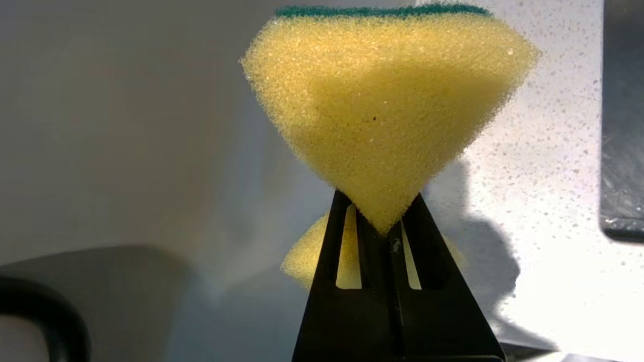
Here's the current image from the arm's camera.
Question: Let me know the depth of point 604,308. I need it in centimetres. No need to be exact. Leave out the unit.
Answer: 32

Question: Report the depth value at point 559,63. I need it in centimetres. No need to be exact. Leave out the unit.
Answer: 36

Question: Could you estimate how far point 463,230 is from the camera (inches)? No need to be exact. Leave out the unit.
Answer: 15

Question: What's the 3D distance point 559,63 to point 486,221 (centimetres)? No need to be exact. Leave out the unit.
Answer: 17

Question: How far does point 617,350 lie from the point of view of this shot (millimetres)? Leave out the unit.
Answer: 311

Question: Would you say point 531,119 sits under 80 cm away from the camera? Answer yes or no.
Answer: Yes

